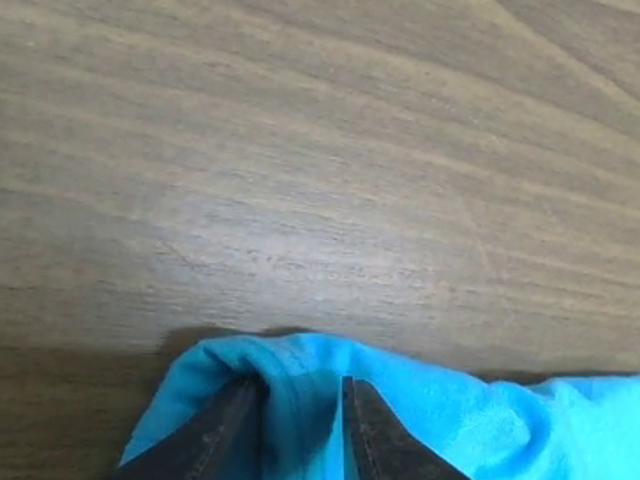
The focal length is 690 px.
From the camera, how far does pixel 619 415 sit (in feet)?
0.661

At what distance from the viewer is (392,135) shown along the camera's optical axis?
0.167 metres

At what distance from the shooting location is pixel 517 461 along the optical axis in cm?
17.0

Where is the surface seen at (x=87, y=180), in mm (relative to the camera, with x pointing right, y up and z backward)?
(-43, 11, -131)

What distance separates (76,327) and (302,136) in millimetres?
62

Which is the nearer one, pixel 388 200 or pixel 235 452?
pixel 235 452

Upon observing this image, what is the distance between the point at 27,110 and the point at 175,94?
0.091ft

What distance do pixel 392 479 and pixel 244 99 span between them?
0.088 metres

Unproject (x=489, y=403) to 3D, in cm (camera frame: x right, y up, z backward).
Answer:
(4.2, -4.0, -16.6)

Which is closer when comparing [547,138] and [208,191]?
[208,191]

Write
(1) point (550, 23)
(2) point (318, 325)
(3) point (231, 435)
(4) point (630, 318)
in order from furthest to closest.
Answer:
(4) point (630, 318)
(1) point (550, 23)
(2) point (318, 325)
(3) point (231, 435)

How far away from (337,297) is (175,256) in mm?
41

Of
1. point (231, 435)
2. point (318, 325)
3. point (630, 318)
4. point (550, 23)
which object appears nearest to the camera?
point (231, 435)

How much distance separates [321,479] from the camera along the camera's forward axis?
14.5 centimetres

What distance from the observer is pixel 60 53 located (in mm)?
128

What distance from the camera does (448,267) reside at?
0.179m

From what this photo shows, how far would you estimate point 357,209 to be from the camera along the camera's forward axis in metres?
0.163

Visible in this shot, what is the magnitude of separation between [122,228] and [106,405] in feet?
0.115

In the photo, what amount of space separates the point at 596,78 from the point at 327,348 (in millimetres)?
119

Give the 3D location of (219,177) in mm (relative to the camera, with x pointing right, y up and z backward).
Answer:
(-21, 13, -145)

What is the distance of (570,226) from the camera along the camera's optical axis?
0.203m

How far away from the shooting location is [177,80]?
0.456 ft

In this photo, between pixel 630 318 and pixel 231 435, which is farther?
pixel 630 318
